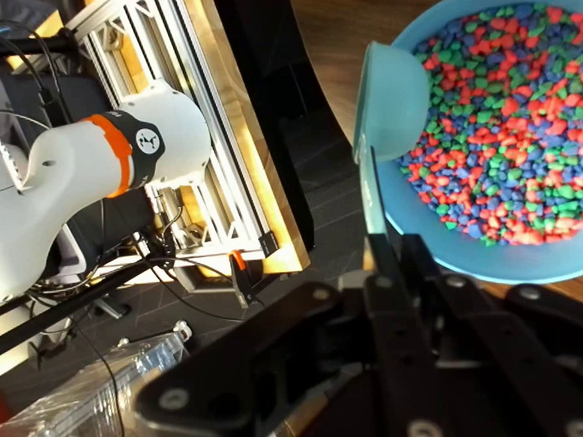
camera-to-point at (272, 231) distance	81 cm
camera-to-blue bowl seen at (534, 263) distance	27 cm
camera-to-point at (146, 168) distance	69 cm
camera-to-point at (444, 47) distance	26 cm
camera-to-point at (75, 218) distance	79 cm
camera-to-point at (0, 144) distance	71 cm
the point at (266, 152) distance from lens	78 cm
